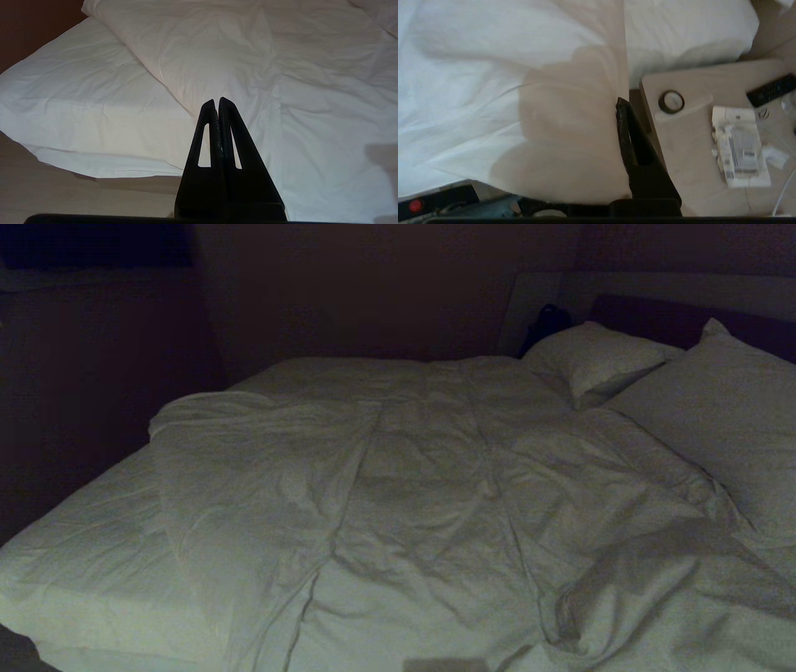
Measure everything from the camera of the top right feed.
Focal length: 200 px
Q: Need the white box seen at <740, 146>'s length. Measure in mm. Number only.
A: 187
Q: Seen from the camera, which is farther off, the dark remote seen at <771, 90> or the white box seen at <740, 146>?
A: dark remote
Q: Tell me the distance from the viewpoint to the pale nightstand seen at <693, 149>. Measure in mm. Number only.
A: 455
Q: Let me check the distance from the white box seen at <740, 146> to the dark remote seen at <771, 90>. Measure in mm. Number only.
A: 211
